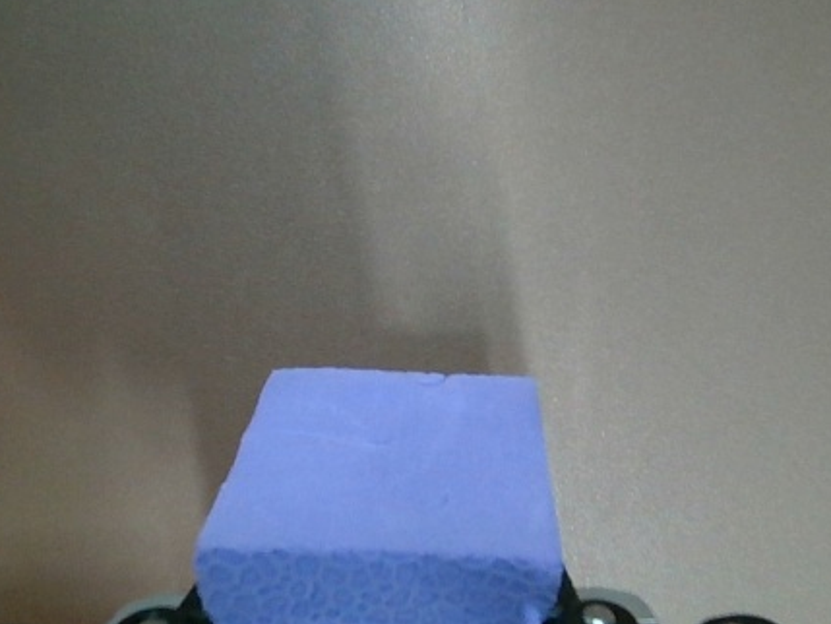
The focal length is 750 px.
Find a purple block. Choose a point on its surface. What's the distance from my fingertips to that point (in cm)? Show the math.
Where the fingertips would meet: pixel (393, 545), depth: about 16.4 cm
Purple block: pixel (380, 555), depth: about 11.1 cm
Forward = object depth - fingertip depth = 11.1 - 16.4 = -5.3 cm
Right of the fingertips: about 0.2 cm
Down from the fingertips: about -1.8 cm
Distance = sqrt(forward^2 + right^2 + down^2) = sqrt((-5.3)^2 + 0.2^2 + (-1.8)^2) = 5.6 cm
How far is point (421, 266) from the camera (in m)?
0.196
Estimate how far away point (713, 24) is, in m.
0.202
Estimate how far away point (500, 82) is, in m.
0.198
